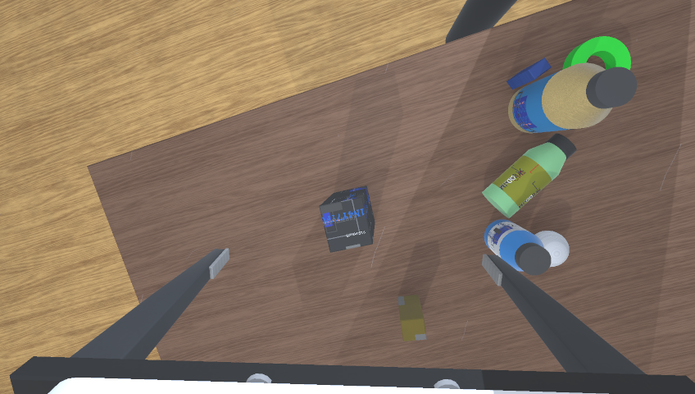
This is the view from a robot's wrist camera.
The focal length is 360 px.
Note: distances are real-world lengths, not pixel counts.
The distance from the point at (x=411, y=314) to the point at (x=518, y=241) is 14.5 centimetres.
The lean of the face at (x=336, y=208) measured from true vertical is 90°.
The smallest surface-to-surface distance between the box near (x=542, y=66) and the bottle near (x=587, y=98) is 0.5 centimetres.
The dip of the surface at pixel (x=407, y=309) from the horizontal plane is 90°.
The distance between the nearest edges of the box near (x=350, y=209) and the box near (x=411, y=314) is 10.5 centimetres.
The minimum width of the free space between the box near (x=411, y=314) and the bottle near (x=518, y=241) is 10.8 centimetres.
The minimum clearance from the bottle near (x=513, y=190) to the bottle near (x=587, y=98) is 0.7 centimetres.
